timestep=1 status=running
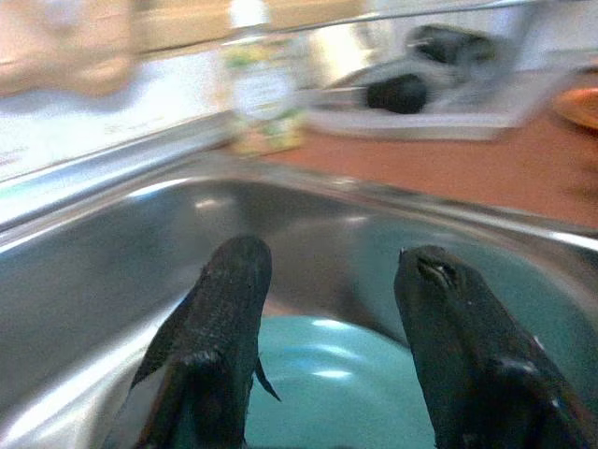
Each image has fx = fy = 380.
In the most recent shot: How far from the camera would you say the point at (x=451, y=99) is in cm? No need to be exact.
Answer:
45
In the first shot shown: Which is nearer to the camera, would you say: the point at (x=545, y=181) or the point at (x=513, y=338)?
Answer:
point at (x=513, y=338)
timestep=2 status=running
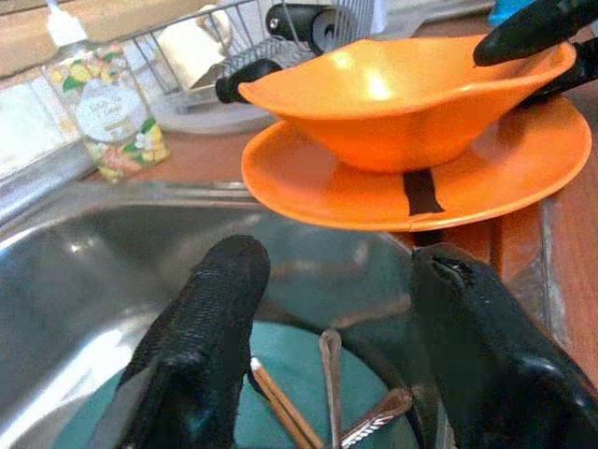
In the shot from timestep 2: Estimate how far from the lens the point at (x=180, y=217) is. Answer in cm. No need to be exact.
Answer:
32
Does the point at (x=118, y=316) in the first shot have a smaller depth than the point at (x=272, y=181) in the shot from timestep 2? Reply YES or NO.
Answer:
NO
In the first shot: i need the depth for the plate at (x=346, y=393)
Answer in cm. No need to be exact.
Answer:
29
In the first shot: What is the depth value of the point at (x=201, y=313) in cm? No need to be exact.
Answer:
7
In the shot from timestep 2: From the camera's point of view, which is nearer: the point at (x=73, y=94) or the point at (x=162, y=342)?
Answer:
point at (x=162, y=342)
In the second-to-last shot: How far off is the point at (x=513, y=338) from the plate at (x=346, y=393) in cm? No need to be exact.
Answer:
25
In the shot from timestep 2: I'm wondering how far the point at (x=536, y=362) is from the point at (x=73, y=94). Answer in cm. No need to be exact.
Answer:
41
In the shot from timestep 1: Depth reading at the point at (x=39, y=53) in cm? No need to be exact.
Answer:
34
